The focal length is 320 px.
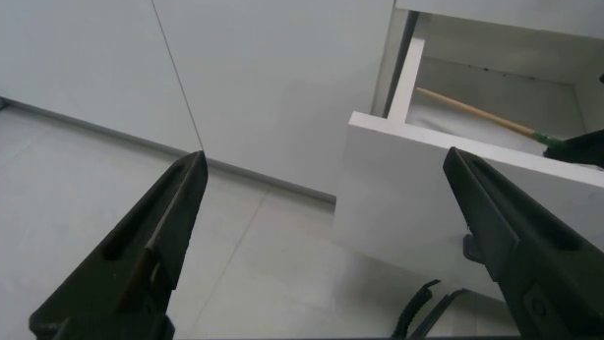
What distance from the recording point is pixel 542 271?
8.0 centimetres

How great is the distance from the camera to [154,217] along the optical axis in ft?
0.305

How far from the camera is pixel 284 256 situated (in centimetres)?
76.0

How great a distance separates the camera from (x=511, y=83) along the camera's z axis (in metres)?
0.602

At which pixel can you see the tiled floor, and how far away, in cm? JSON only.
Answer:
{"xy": [108, 181], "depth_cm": 89.4}

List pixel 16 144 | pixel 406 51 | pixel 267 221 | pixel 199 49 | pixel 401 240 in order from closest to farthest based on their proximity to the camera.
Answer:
1. pixel 401 240
2. pixel 406 51
3. pixel 199 49
4. pixel 267 221
5. pixel 16 144

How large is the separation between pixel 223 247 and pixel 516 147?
624 mm

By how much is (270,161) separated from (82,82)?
0.485m

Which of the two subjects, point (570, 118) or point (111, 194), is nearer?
point (570, 118)

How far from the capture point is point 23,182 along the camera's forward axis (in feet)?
2.926

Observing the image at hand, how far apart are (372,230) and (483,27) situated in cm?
44.9

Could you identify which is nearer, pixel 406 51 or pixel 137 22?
pixel 406 51

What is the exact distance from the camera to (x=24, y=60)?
2.602 ft

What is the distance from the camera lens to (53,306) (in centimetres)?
6.9

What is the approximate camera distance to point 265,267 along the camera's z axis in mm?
745

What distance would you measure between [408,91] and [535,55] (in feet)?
1.325

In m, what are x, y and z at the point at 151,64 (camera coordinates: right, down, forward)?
(-0.298, -0.209, 0.647)

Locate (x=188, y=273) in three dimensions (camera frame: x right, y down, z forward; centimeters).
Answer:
(-26.2, 23.7, 74.5)
